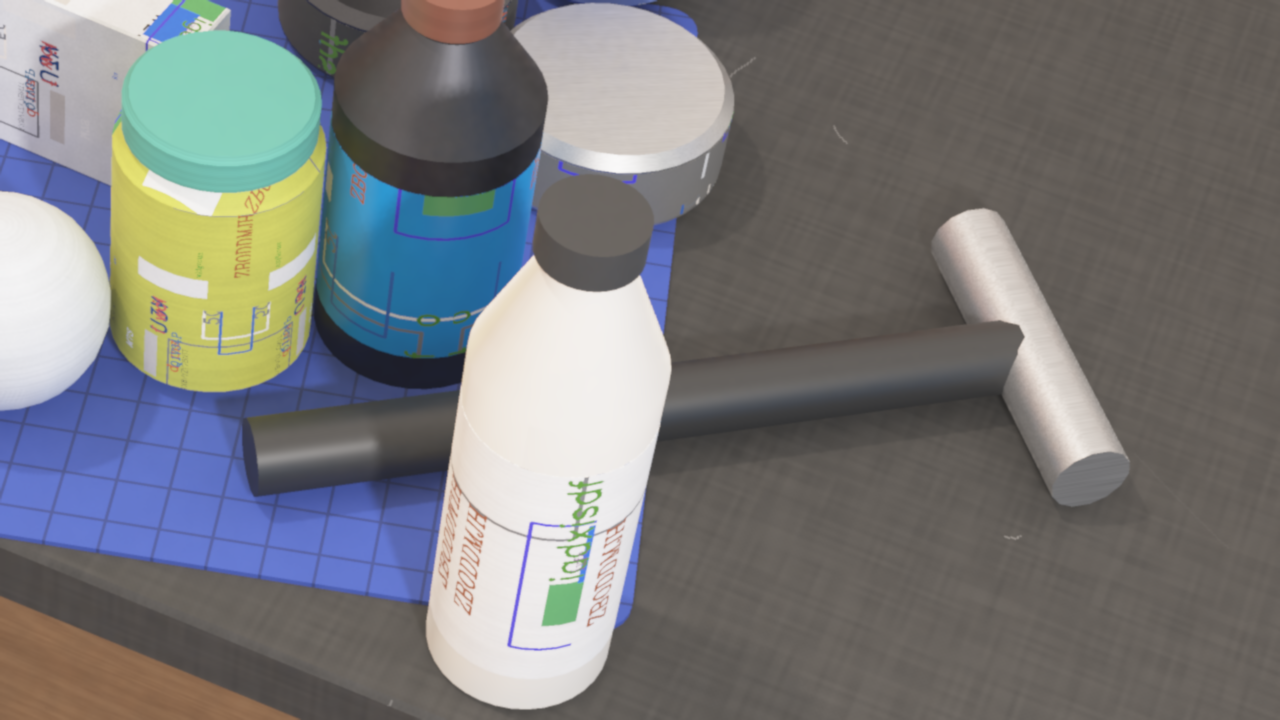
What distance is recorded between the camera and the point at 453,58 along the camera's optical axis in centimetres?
85.7

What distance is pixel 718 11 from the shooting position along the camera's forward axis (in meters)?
1.088

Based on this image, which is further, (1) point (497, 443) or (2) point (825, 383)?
(2) point (825, 383)

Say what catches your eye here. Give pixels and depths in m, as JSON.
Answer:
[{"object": "can", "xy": [629, 103], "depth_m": 0.992}, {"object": "bottle", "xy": [551, 455], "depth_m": 0.775}]

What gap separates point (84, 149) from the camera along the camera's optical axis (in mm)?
972

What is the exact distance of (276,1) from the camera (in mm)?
1054

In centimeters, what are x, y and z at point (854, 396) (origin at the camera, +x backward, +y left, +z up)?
(-93.9, -6.9, -1.2)

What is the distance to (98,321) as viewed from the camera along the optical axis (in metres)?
0.884

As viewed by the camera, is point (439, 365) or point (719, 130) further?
point (719, 130)

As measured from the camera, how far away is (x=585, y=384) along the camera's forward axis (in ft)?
2.503

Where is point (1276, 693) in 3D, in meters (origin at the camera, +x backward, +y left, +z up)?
(-0.906, -0.197, -0.103)

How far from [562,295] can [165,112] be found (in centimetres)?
16.7

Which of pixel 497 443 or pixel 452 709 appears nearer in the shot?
pixel 497 443

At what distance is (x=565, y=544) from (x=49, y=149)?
0.278 metres

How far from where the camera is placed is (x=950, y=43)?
109.5 cm

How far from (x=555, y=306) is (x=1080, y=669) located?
0.792ft

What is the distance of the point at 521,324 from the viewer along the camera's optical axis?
0.763m

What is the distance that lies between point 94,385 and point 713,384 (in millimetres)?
195
